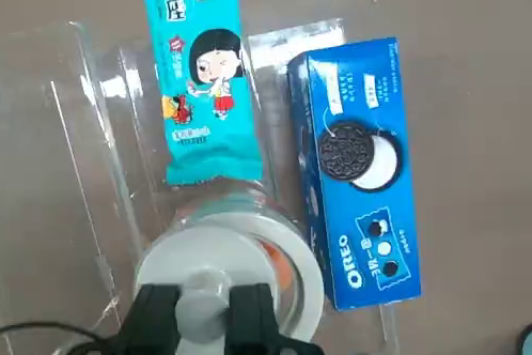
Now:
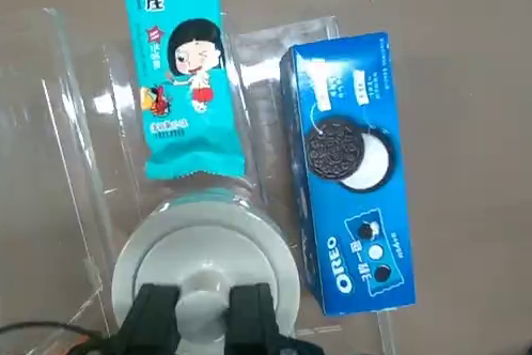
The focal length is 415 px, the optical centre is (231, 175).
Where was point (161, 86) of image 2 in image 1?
[183, 94]
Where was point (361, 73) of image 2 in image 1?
[371, 77]
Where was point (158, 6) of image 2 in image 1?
[179, 16]
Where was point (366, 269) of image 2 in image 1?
[376, 265]
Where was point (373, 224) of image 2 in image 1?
[382, 221]
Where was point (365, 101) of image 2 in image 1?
[375, 104]
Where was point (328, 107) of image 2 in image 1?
[340, 110]
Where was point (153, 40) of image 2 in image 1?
[174, 49]
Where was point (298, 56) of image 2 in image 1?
[311, 61]
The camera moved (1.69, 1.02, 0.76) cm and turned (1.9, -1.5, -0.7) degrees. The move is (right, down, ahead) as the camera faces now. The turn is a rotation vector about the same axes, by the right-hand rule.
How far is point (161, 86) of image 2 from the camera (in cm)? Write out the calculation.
In image 1: (183, 94)
Lens distortion: small
Corrected for the turn = (183, 94) rotated by (-1.9, 1.5, 0.7) degrees = (195, 108)
Parallax in x = 195 - 161 = 34 px
Pixels from centre = 195 - 231 = -36 px
Depth = (focal length · move right - pixels from centre · move ahead) / parallax = (415 · 1.69 - (-36) · 0.76) / 34 = (701.35 - (-27.36)) / 34 = 728.71 / 34 = 21.4 cm
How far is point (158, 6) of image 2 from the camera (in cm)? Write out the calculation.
In image 1: (179, 16)
Lens distortion: small
Corrected for the turn = (179, 16) rotated by (-1.9, 1.5, 0.7) degrees = (192, 31)
Parallax in x = 192 - 158 = 34 px
Pixels from centre = 192 - 231 = -39 px
Depth = (focal length · move right - pixels from centre · move ahead) / parallax = (415 · 1.69 - (-39) · 0.76) / 34 = (701.35 - (-29.64)) / 34 = 730.99 / 34 = 21.5 cm
